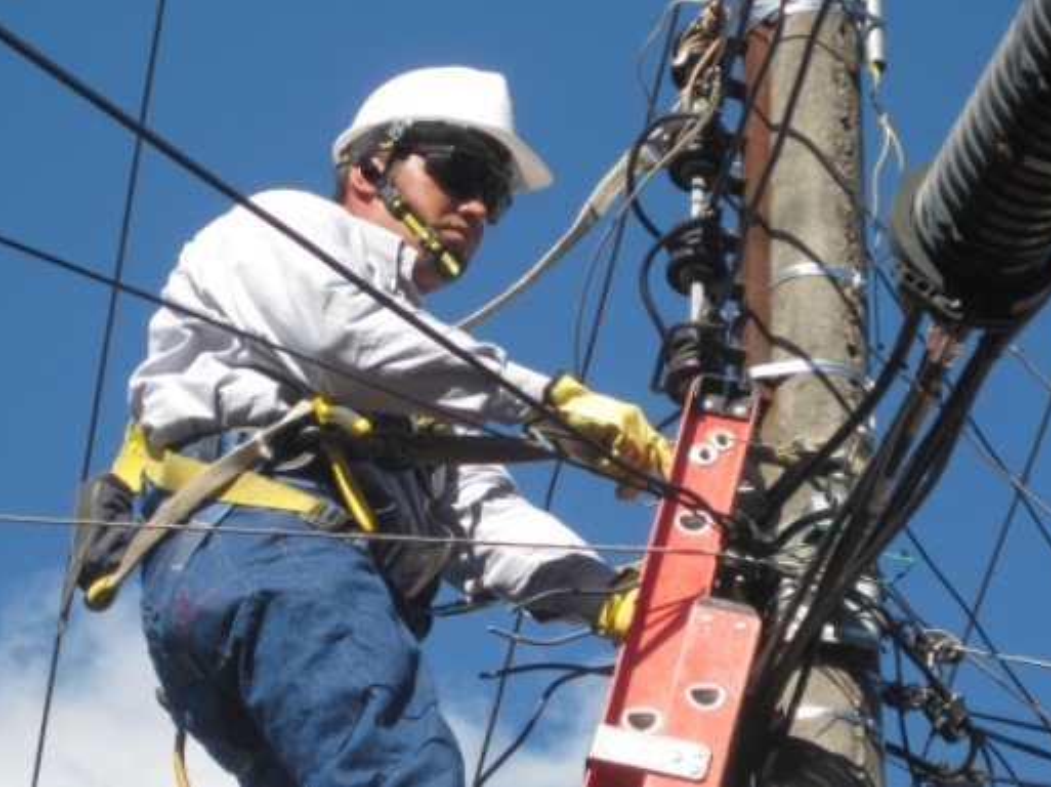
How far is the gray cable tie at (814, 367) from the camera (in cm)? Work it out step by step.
Edges: (749, 368), (863, 372)
True size ≈ 24.2 cm
Apparent size = √((863 − 749)² + (372 − 368)²) = 114 px
Focal length ≈ 2730 px
Distance = focal length × true size / apparent size = 2730 × 24.2 / 114 = 579.5 cm
